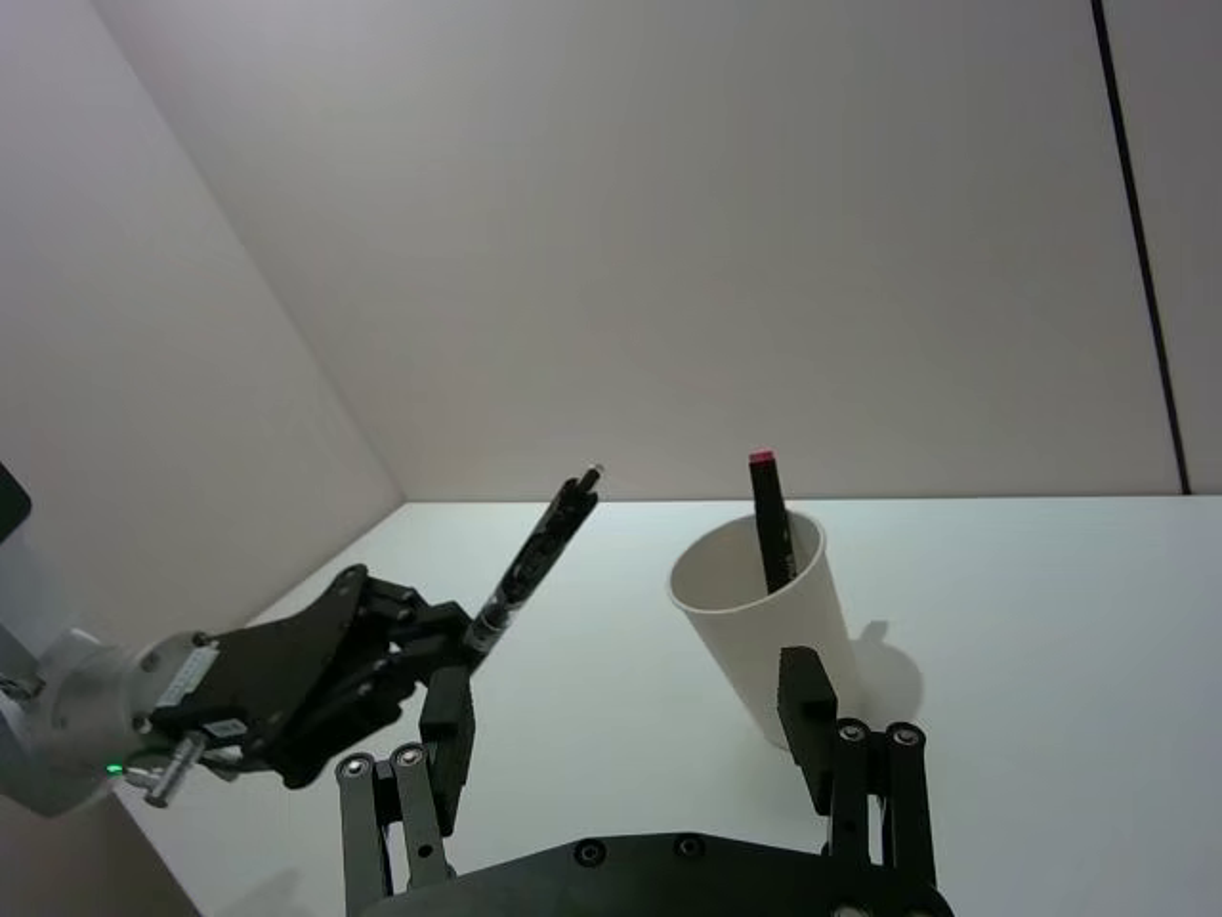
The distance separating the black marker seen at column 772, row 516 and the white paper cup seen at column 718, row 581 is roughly 2 inches.
